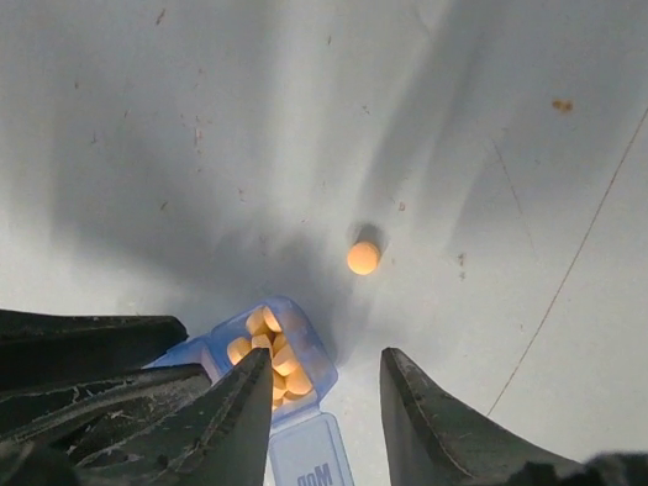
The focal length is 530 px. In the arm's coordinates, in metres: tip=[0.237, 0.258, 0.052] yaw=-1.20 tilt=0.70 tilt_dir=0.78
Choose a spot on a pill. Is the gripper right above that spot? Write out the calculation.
Pill: pixel (364, 255)
Where the gripper would land: (360, 322)
Offset right in the image ≈ 0.003 m
Offset up in the image ≈ 0.025 m
Image right, in the arm's axes = (cos(yaw), sin(yaw)) = (cos(-1.20), sin(-1.20)) = (0.362, -0.932)
Image up, in the arm's axes = (-sin(yaw), cos(yaw)) = (0.932, 0.362)
Move = offset right × image right + offset up × image up = 0.003 × (0.362, -0.932) + 0.025 × (0.932, 0.362) = (0.024, 0.006) m
Target = tip + move = (0.237, 0.258) + (0.024, 0.006) = (0.261, 0.264) m
Distance to move = √(0.024² + 0.006²) = 0.025 m
Lined up (within 0.02 m)? 0.025 ≥ 0.02, so no
